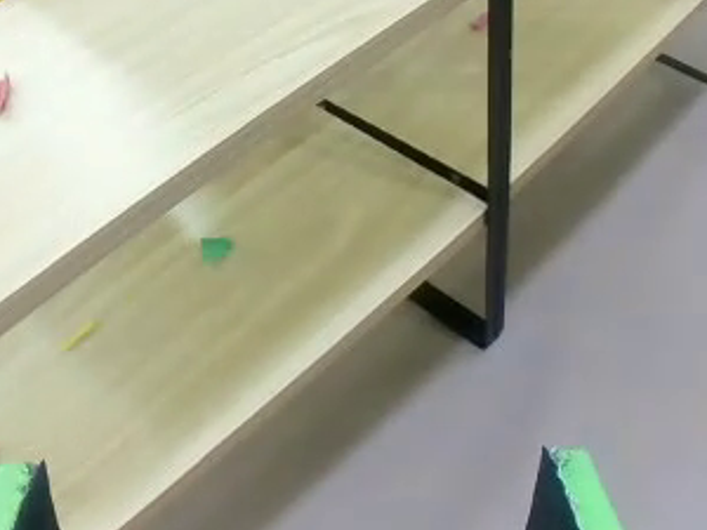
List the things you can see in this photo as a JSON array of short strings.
["upper wooden shelf", "lower wooden shelf", "black shelf frame", "small green piece", "small yellow piece", "small pink pieces", "grey floor", "two green-and-black gripper fingertips"]

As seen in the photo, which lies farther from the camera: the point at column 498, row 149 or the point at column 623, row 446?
Comparing how far the point at column 498, row 149 and the point at column 623, row 446 are from the camera, the farther is the point at column 623, row 446.

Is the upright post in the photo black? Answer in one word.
Yes

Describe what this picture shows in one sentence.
A gripper with green-tipped fingers looks down at a light wooden shelving unit with a black frame, with a few small colourful scraps lying on its shelves above a grey floor.

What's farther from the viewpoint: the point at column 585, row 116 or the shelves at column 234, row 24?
Given the point at column 585, row 116 and the shelves at column 234, row 24, the farther one from the lens is the point at column 585, row 116.

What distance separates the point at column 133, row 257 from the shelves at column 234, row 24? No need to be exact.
Taking depth into account, the point at column 133, row 257 and the shelves at column 234, row 24 are 8 inches apart.

